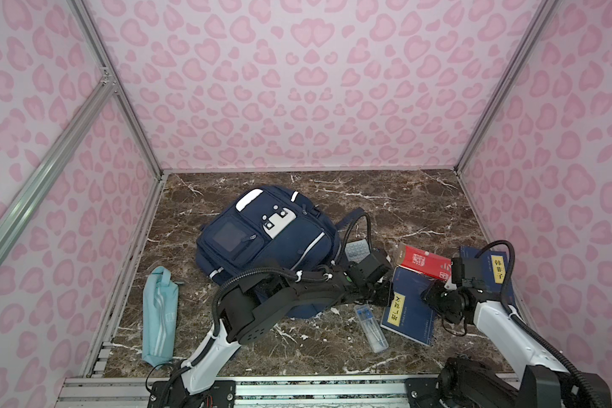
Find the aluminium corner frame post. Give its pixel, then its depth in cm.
(112, 77), 93.2 cm
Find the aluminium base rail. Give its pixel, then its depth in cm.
(118, 406), 73.8 cm
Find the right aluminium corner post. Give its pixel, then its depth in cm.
(519, 58), 90.5 cm
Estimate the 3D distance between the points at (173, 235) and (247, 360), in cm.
47.0
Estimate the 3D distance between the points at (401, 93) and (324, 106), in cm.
25.0
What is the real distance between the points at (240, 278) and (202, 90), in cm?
73.3
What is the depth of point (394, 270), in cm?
94.7
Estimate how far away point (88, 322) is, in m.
0.866
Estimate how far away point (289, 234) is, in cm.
96.4
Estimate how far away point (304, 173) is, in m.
1.222
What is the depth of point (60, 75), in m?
0.784
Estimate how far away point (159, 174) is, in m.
1.258
